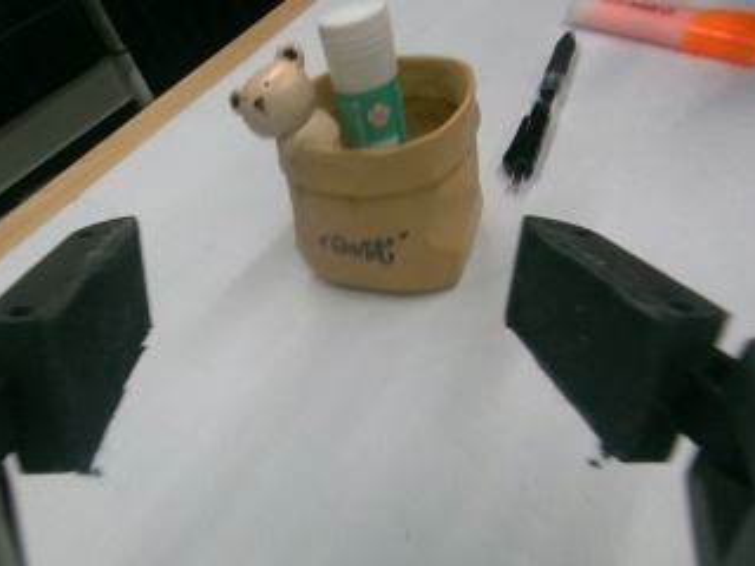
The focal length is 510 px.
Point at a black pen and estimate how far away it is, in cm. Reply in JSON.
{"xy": [524, 147], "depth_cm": 25.5}
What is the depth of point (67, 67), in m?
1.578
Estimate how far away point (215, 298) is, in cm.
26.1
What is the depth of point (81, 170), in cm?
45.3
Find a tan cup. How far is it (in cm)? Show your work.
Location: (388, 203)
Endpoints: (289, 178), (477, 172)
Size in pixels = sqrt((477 - 289)^2 + (178 - 172)^2) = 188 px
Real size ≈ 7.2 cm
Distance = focal length * real size / size in pixels = 510 * 7.2 / 188 = 19.5 cm
